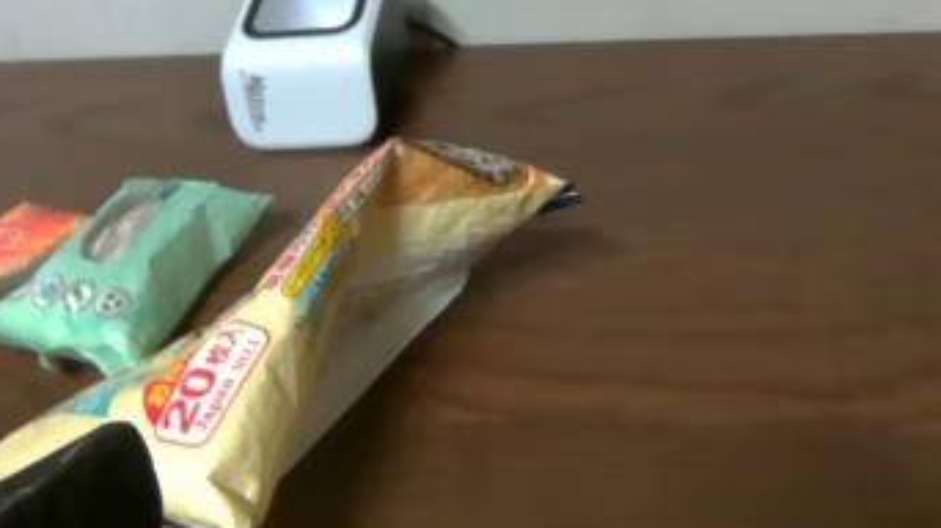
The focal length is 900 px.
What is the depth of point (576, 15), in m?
0.62
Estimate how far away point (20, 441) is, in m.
0.28
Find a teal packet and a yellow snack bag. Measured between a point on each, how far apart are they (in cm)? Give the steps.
Teal packet: at (103, 298), depth: about 35.9 cm
Yellow snack bag: at (246, 391), depth: about 24.8 cm
Difference in the image plane: about 10.2 cm
Depth difference = 35.9 - 24.8 = 11.1 cm
Straight-line distance = sqrt(difference in the image plane^2 + depth difference^2) = sqrt(10.2^2 + 11.1^2) = 15.1 cm
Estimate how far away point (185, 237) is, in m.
0.39
